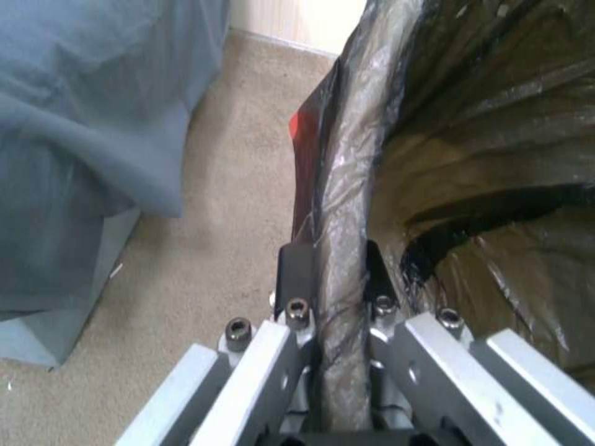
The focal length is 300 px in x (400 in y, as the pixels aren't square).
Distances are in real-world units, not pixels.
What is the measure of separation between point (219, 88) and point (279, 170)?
0.744 ft

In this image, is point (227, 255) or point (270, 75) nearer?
point (227, 255)

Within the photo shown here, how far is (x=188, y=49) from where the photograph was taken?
403 millimetres

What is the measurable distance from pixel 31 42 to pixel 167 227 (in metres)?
0.271

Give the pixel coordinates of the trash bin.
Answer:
(471, 154)

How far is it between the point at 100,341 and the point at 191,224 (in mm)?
172

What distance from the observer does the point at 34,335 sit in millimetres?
320

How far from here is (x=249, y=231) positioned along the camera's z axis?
498 mm

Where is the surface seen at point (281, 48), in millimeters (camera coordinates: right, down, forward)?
(-41, -357, 812)

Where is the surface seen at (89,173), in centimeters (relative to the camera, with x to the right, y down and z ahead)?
(-18.7, -3.5, 27.1)

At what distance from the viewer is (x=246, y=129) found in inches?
24.37

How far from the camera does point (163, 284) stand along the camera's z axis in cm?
42.7

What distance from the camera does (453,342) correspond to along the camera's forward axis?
8.0 centimetres

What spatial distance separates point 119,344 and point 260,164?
1.053 feet

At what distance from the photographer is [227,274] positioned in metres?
0.454

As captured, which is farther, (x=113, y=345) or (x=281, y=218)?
(x=281, y=218)

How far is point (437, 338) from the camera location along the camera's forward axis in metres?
0.082

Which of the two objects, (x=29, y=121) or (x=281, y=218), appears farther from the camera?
(x=281, y=218)
